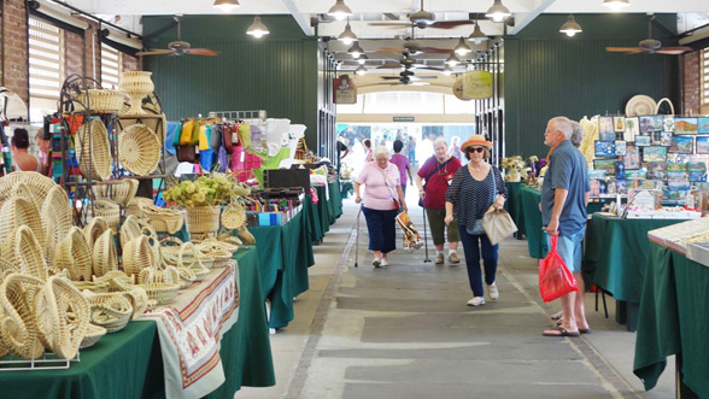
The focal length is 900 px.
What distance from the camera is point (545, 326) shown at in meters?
6.59

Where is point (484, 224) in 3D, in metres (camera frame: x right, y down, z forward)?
(1.00, 0.20, 6.93)

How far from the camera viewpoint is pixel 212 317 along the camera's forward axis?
3.46m

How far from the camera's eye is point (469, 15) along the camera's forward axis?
18108 mm

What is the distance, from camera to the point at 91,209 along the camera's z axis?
4.20 meters

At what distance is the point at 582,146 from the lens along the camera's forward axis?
10.2 meters

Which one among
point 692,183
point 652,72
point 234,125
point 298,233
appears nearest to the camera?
point 298,233

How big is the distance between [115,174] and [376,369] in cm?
189

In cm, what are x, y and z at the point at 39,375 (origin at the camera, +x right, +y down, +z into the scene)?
(-73, 41, 212)

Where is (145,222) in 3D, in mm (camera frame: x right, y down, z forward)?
(-928, 102, 4042)

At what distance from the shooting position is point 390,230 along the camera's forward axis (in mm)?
10216

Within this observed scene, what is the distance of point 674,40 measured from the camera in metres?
17.3

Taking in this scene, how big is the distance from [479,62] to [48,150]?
53.0ft

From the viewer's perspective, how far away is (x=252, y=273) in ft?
15.6

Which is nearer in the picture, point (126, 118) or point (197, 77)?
point (126, 118)

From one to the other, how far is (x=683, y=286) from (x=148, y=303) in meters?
2.60

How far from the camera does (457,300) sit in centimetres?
773

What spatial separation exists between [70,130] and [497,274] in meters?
5.92

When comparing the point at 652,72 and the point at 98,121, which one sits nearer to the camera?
the point at 98,121

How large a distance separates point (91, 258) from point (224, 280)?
29.5 inches

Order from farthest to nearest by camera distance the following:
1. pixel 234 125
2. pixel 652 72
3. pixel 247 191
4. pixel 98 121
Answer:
1. pixel 652 72
2. pixel 234 125
3. pixel 247 191
4. pixel 98 121

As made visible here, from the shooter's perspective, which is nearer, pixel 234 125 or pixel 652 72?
pixel 234 125

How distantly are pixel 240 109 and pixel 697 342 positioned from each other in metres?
14.6
